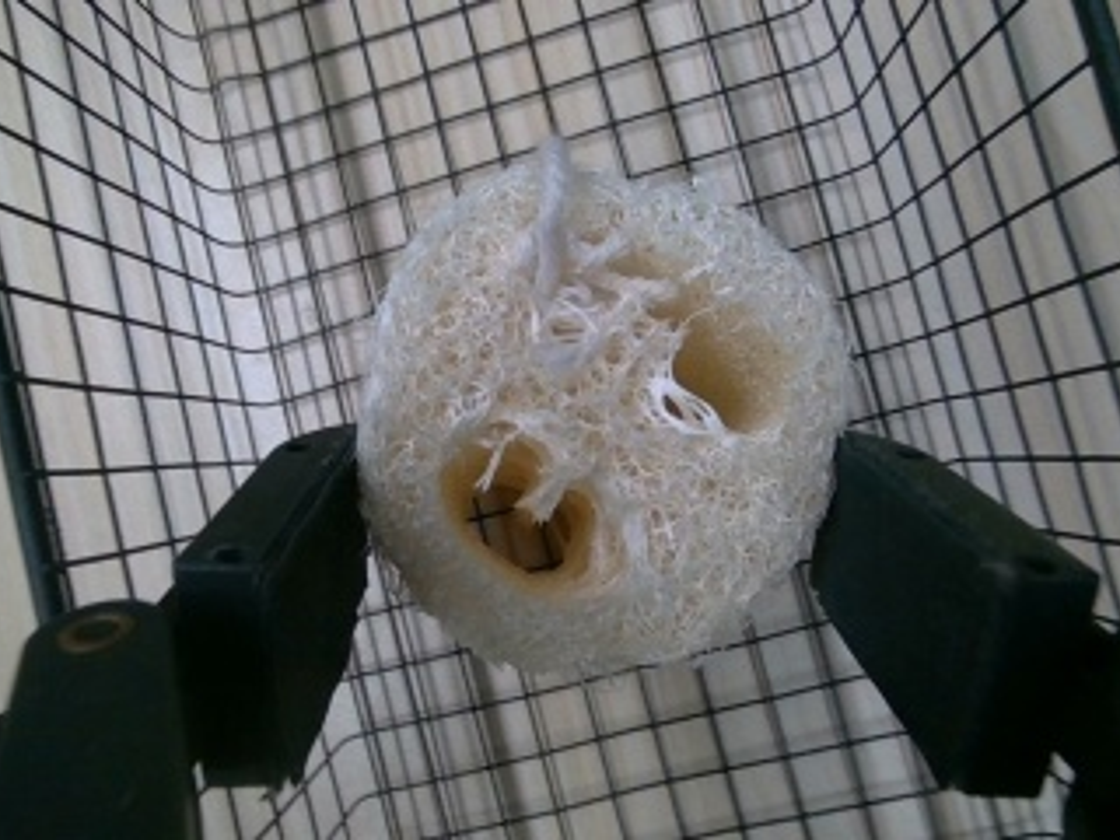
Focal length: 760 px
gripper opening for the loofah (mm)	56
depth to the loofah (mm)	85
